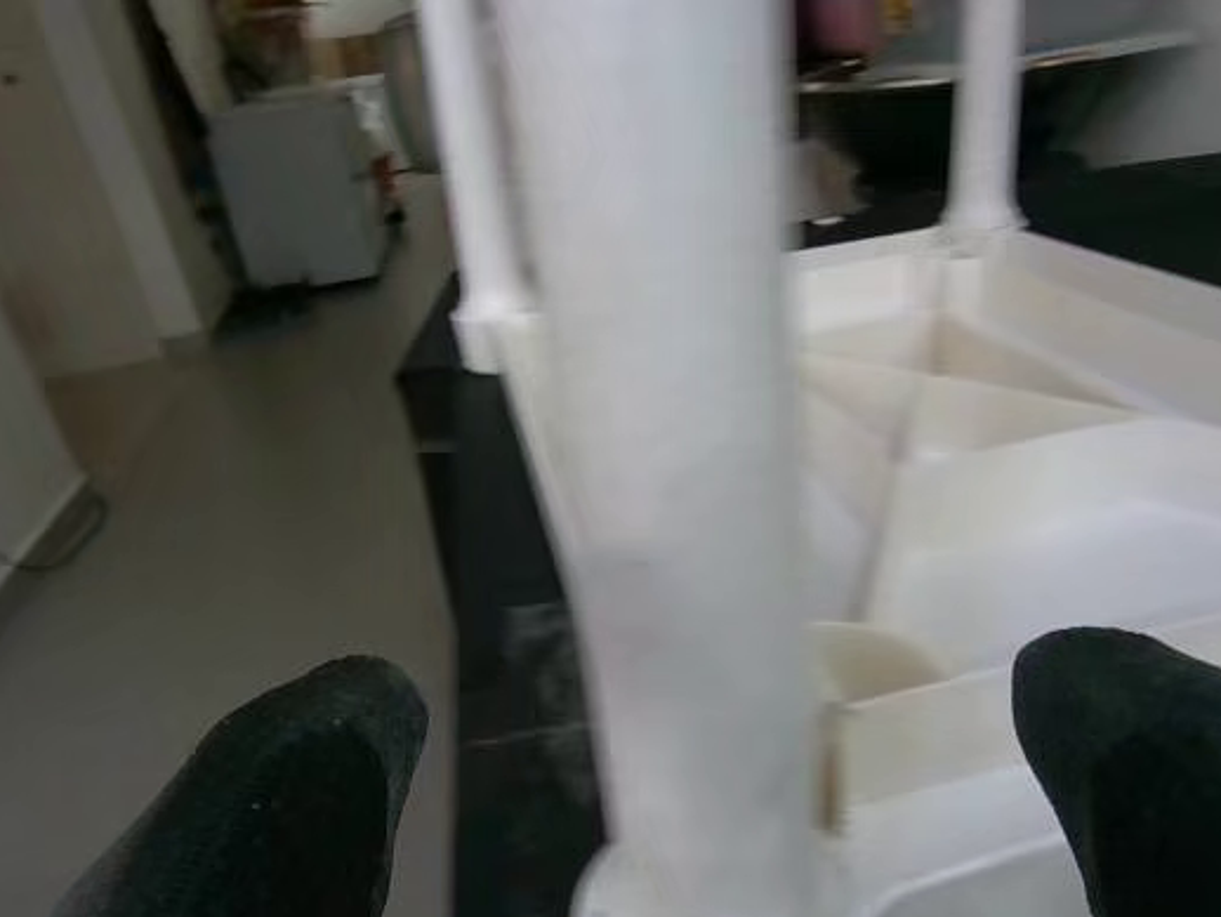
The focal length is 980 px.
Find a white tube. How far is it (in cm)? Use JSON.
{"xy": [986, 119], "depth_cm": 60.0}
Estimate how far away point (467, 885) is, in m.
0.250
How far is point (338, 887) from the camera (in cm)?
7.7
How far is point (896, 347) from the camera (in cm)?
53.4
